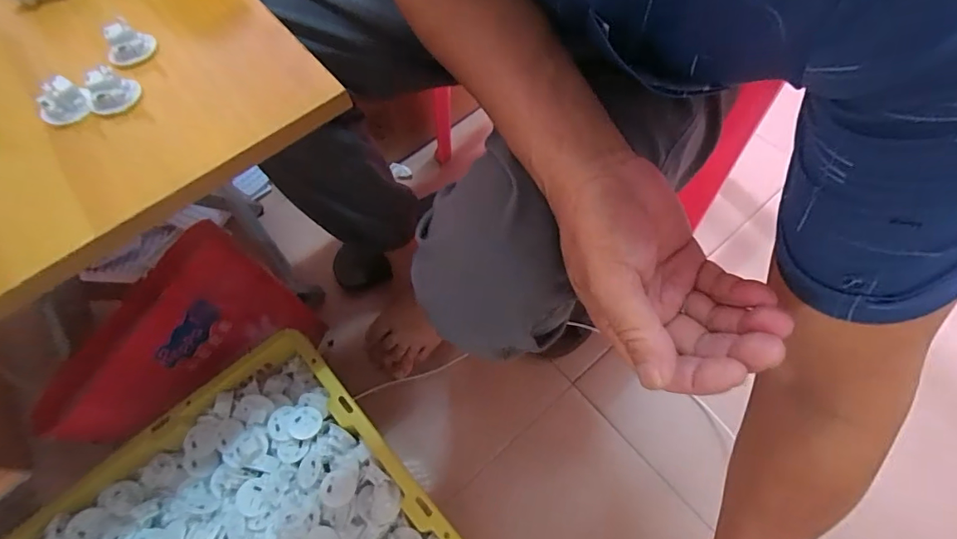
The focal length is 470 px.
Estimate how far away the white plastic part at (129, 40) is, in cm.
32.7
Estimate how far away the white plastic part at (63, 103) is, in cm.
29.8
